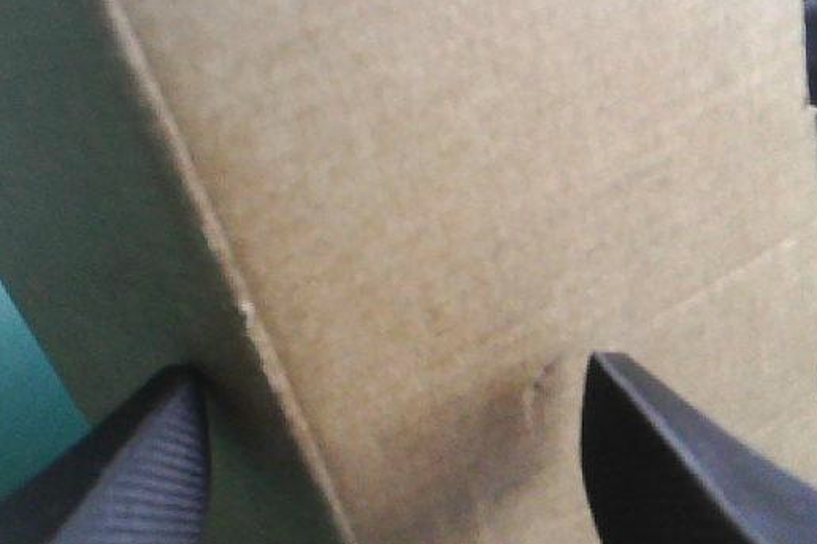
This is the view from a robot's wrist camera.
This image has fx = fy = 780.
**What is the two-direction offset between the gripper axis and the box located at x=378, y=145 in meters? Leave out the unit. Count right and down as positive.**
(-0.003, -0.043)

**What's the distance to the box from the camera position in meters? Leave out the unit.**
0.105

